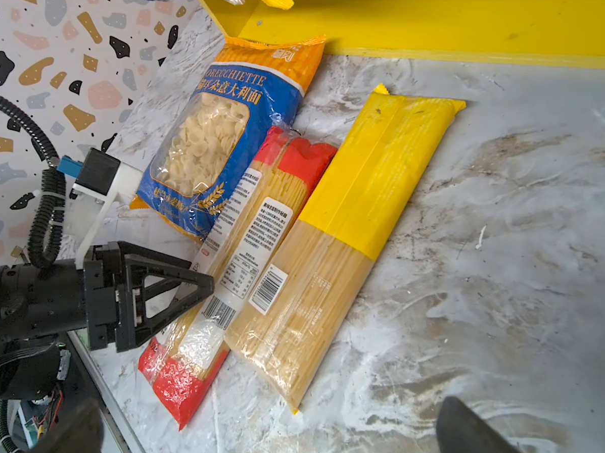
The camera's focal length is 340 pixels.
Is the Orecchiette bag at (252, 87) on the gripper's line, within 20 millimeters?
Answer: no
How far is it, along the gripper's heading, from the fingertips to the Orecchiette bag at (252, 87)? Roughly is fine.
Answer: 353 millimeters
